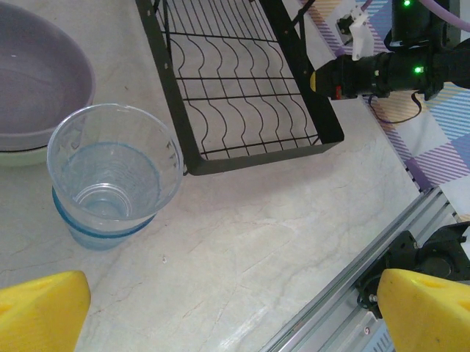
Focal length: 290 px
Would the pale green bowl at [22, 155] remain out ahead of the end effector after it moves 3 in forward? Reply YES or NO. YES
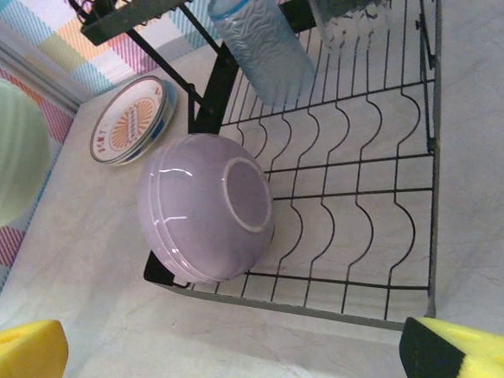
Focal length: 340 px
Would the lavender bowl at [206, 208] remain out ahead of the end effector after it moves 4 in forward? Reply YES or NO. YES
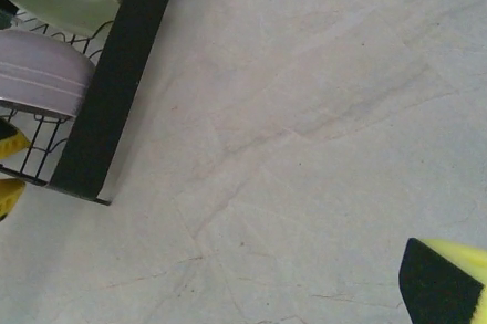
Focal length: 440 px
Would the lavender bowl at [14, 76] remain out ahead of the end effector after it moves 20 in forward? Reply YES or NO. NO
